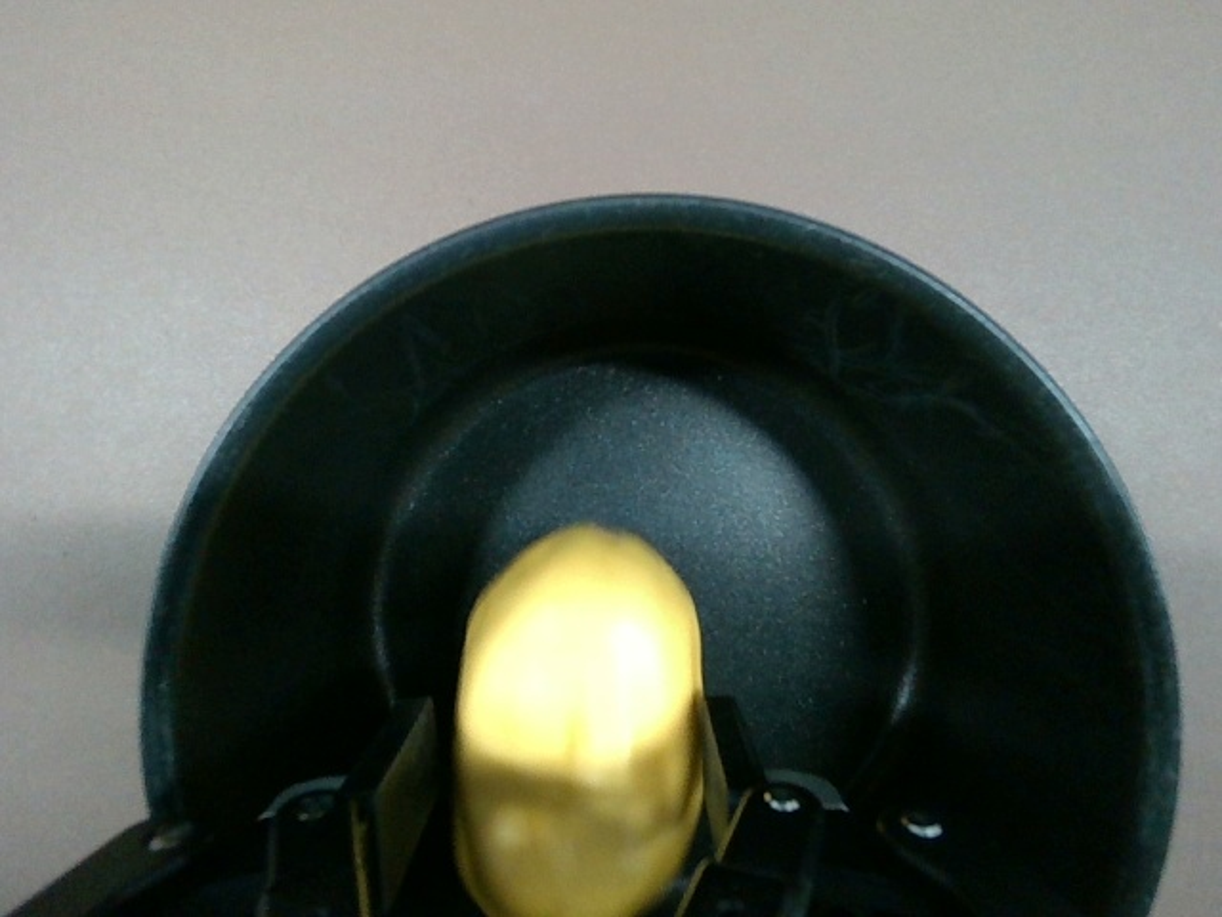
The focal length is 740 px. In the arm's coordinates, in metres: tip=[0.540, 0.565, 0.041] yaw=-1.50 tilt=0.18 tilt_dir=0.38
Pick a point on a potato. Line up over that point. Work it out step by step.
Potato: pixel (579, 688)
Spot straight below the gripper: (566, 730)
Error right in the image ≈ 0.005 m
Error up in the image ≈ 0.016 m
Image right, in the arm's axes = (cos(yaw), sin(yaw)) = (cos(-1.50), sin(-1.50)) = (0.071, -0.997)
Image up, in the arm's axes = (-sin(yaw), cos(yaw)) = (0.997, 0.071)
Move = error right · image right + error up · image up = 0.005 · (0.071, -0.997) + 0.016 · (0.997, 0.071) = (0.016, -0.004) m
Goal = tip + move = (0.540, 0.565) + (0.016, -0.004) = (0.556, 0.561) m
Distance to move = √(0.016² + (-0.004)²) = 0.016 m
Lined up to begin with (within 0.02 m)? 0.016 < 0.02, so yes
